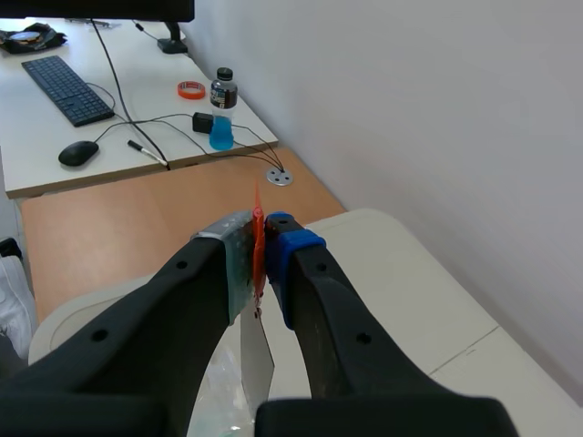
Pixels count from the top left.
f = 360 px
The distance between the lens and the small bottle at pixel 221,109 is 0.965 m.
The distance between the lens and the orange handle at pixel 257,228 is 0.122 m.
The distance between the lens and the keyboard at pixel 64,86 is 1.102 m.
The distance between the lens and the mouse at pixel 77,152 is 0.886 m.
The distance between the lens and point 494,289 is 0.655 m.
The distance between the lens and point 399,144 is 0.752 m.
